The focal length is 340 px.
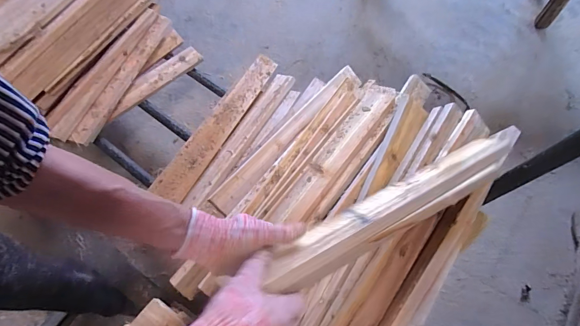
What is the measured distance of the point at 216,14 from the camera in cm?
152.4

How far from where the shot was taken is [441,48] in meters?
1.458

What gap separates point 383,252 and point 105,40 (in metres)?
0.999

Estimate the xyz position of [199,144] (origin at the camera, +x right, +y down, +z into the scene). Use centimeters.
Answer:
(-23.0, -4.8, 86.3)

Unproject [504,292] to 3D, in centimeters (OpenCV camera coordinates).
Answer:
(68.6, 41.3, 107.5)

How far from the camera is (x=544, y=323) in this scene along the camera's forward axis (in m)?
1.028

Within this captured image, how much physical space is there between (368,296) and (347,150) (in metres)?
0.267

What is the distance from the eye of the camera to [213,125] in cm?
88.9

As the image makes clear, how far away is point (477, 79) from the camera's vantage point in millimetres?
1446

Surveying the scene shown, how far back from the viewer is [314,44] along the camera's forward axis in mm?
1421

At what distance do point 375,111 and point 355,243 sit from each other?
1.125 feet

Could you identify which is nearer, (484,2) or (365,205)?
(365,205)

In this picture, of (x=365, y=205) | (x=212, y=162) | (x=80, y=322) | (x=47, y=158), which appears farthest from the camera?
(x=80, y=322)

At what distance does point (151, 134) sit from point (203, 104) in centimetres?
22.0

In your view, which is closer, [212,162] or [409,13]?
[212,162]

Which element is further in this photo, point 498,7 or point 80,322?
point 498,7

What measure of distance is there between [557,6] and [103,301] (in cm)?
196.0

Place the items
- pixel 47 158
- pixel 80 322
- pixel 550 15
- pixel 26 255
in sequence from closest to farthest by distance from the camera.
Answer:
pixel 47 158 < pixel 26 255 < pixel 80 322 < pixel 550 15

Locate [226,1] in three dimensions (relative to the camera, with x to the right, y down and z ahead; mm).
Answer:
(-294, -746, 1567)

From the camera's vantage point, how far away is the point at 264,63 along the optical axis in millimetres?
988

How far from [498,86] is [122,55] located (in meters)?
1.492

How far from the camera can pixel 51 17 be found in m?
0.965

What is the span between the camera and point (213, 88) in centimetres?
112.0
